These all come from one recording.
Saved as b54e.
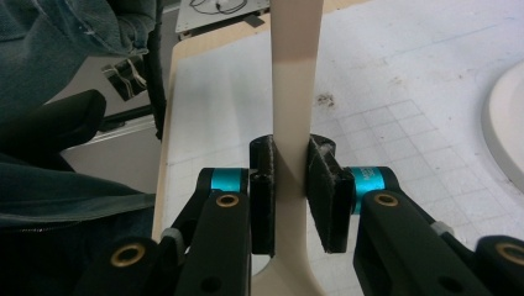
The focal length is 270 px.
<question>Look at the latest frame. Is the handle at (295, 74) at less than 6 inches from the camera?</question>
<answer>Yes</answer>
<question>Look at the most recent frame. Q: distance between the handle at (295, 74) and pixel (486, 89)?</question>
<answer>9.8 inches</answer>
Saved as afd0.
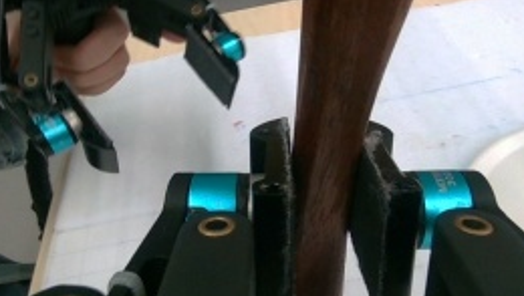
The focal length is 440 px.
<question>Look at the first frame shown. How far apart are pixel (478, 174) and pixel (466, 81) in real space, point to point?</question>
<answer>4.1 inches</answer>
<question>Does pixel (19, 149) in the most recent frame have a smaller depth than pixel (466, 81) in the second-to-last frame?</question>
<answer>No</answer>
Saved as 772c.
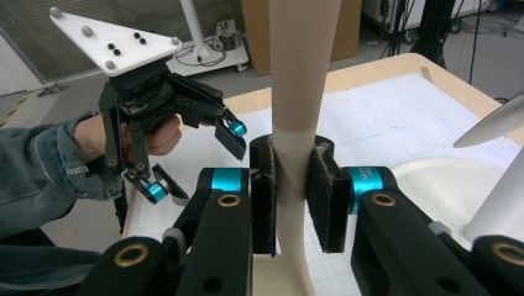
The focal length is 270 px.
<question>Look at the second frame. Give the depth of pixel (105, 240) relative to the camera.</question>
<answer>12.1 inches</answer>
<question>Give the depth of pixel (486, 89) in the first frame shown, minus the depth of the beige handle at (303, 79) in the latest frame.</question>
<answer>6.5 inches</answer>
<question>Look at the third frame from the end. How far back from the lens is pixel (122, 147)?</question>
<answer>51.7 inches</answer>
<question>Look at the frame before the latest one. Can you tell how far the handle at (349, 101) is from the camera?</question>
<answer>3.1 inches</answer>
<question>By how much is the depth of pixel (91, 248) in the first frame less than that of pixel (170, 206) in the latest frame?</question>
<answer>2.8 inches</answer>
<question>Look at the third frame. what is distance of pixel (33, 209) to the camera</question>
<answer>12.1 inches</answer>
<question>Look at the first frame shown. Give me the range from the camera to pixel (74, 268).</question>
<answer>10.6 inches</answer>
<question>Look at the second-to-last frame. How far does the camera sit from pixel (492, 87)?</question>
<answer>14.1 inches</answer>
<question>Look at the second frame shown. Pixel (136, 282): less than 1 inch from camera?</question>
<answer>No</answer>
